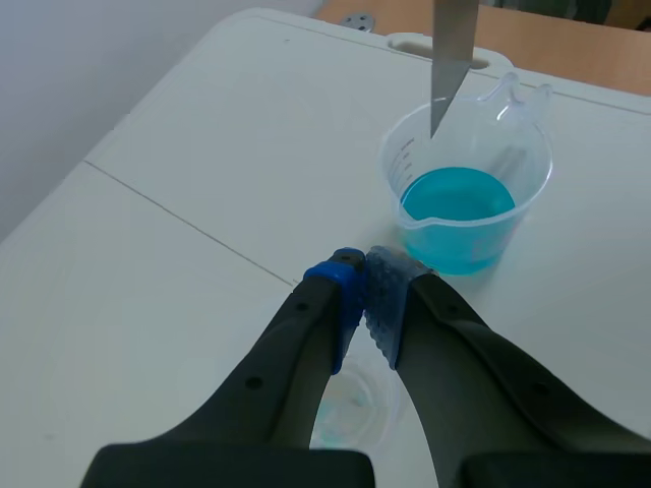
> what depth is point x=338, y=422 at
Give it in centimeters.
25.9 cm
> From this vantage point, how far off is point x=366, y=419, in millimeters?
256 mm
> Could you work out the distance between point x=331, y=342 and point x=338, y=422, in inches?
7.1 in
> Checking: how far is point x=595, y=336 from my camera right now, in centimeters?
24.7 cm
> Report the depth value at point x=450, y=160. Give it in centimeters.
29.2 cm
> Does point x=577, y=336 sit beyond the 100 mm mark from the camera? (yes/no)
yes
